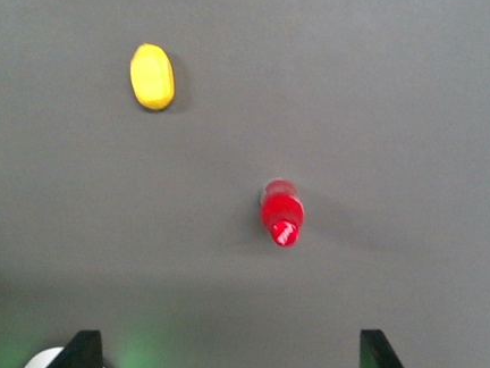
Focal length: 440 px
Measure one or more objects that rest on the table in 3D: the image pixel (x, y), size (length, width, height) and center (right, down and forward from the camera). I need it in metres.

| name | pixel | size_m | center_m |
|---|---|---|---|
| red bottle | [281, 209] | [0.048, 0.038, 0.187] | [0.043, 0.027, 0.525] |
| yellow oval object | [151, 68] | [0.083, 0.049, 0.043] | [-0.118, -0.139, 0.574] |

